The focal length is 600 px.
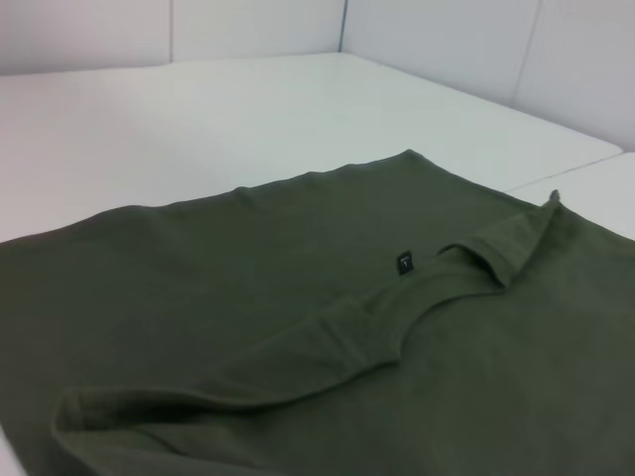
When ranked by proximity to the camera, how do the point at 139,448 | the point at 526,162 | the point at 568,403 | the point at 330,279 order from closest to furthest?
the point at 139,448, the point at 568,403, the point at 330,279, the point at 526,162

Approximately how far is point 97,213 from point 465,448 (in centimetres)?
34.3

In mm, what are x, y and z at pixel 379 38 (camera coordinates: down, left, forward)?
(-379, -128, 1128)

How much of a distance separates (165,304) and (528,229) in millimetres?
342

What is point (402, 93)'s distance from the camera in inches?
38.25

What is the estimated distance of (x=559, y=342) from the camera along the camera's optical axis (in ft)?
1.352

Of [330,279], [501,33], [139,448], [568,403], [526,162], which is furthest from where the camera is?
[501,33]

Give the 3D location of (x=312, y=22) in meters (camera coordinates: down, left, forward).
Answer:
(-0.404, -0.003, 1.117)

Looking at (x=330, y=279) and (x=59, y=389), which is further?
(x=330, y=279)

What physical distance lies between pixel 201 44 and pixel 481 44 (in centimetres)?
45.0

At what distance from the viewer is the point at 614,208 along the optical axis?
0.644 m

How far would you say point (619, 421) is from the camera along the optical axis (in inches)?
13.66

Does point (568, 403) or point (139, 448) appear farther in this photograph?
point (568, 403)

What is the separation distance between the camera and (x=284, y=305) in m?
0.416

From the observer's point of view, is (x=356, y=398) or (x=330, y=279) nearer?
(x=356, y=398)

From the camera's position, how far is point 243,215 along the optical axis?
533 mm

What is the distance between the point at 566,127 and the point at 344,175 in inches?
17.75

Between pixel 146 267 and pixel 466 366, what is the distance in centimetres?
23.4

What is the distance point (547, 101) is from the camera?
0.928m

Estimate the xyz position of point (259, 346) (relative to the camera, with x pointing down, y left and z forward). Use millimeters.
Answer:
(65, 32, 373)

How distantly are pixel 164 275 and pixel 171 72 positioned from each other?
566 mm

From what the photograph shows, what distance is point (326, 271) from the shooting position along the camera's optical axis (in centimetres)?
46.5

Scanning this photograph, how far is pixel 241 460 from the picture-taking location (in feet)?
0.973
